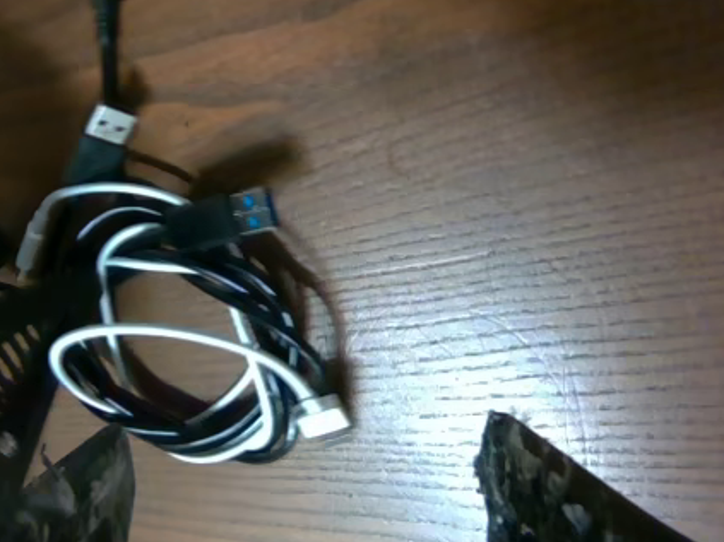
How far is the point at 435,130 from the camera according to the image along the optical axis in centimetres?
15.9

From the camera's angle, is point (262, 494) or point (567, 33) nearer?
point (567, 33)

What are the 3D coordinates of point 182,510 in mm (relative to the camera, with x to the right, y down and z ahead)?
(-80, 107, 238)

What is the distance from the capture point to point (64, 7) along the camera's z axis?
176 mm

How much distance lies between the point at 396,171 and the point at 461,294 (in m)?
0.042

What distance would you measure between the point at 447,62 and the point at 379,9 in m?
0.024

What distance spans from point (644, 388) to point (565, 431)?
26 millimetres

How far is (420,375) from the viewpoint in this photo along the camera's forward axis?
7.25 inches

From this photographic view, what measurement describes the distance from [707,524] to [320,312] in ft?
0.428

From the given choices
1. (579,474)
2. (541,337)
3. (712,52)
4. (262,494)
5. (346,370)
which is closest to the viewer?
(579,474)

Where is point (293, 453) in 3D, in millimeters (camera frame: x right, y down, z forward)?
(-26, 70, 210)

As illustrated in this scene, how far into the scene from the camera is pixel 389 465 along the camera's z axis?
0.654 ft

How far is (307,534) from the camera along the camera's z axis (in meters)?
0.221

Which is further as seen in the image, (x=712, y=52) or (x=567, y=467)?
(x=712, y=52)

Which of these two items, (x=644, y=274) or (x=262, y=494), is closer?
(x=644, y=274)

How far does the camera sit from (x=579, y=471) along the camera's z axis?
0.256 feet

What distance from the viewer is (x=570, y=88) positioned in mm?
147

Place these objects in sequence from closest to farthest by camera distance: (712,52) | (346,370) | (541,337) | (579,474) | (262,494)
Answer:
(579,474) → (712,52) → (541,337) → (346,370) → (262,494)

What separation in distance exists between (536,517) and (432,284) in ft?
0.323

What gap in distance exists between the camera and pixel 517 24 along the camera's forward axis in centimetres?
14.5

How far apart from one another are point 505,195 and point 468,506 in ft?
0.356

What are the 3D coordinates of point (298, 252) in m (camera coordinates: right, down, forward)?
(-0.021, -0.006, 0.182)

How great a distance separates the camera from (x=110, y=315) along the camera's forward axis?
8.13 inches
